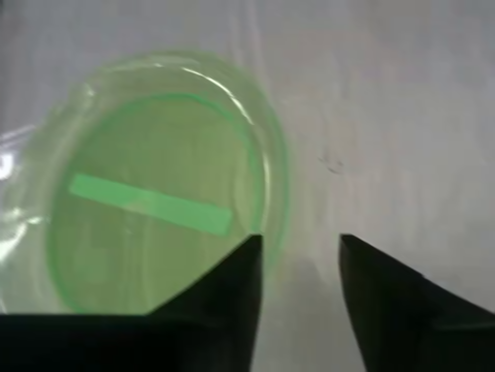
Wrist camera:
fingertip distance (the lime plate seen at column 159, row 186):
8.4 cm
